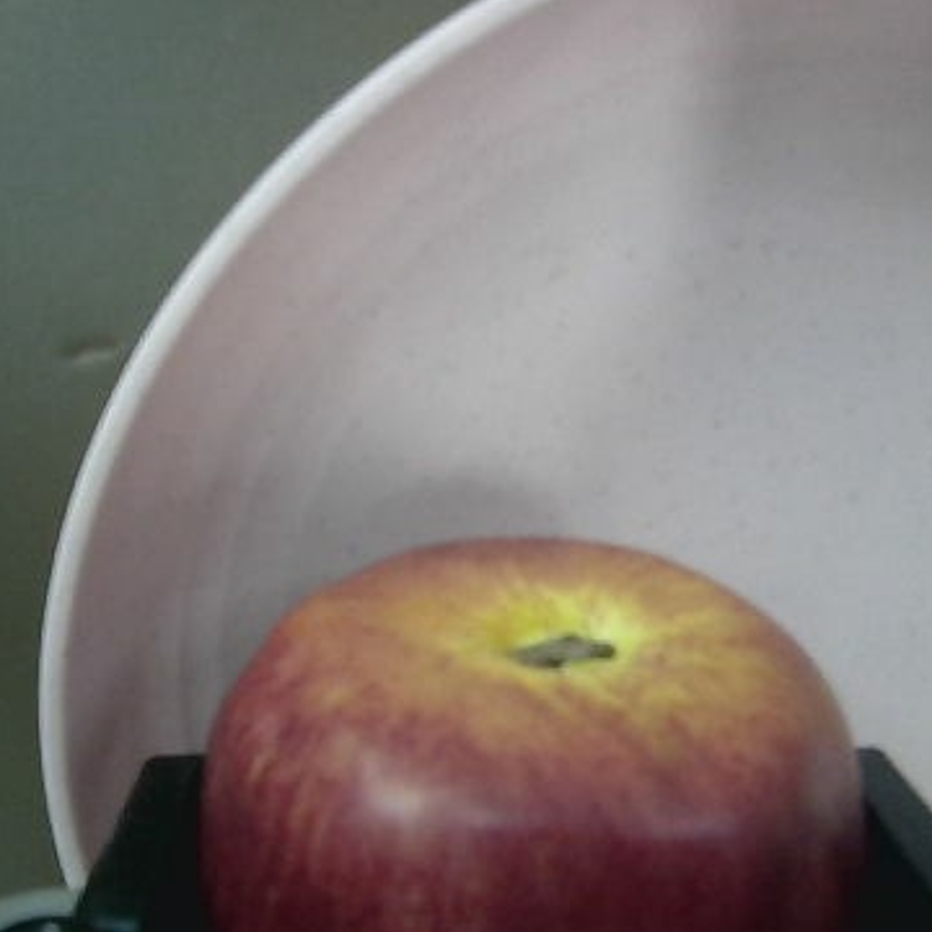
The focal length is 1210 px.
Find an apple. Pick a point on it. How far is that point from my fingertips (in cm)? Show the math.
Where the fingertips would meet: pixel (512, 802), depth ≈ 15.9 cm
Apple: pixel (534, 811), depth ≈ 10.9 cm
Ahead = object depth - fingertip depth = 10.9 - 15.9 = -5.0 cm
Right of the fingertips ≈ -0.2 cm
Down from the fingertips ≈ -1.1 cm
Straight-line distance = √(ahead² + right² + down²) = √((-5.0)² + (-0.2)² + (-1.1)²) = 5.1 cm
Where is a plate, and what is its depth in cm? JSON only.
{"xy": [780, 252], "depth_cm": 14.7}
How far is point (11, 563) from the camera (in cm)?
16.6
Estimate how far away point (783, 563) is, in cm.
16.4
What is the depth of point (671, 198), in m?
0.142
